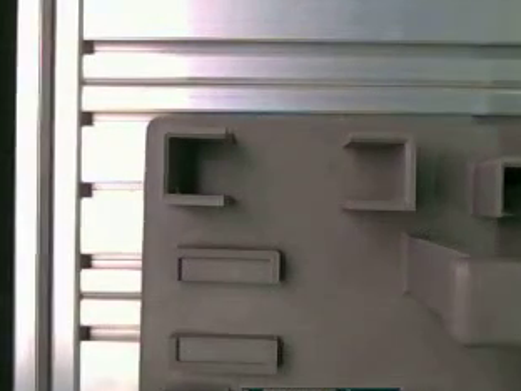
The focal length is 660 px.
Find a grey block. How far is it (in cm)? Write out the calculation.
Location: (481, 298)
Opposite edges: (459, 340), (476, 258)
Size in pixels = √((476 - 459)² + (340 - 258)²) = 84 px
Real size ≈ 2.8 cm
Depth = focal length · real size / size in pixels = 660 · 2.8 / 84 = 22.0 cm
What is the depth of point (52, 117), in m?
0.372
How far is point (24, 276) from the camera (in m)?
0.367
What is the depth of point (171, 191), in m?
0.329
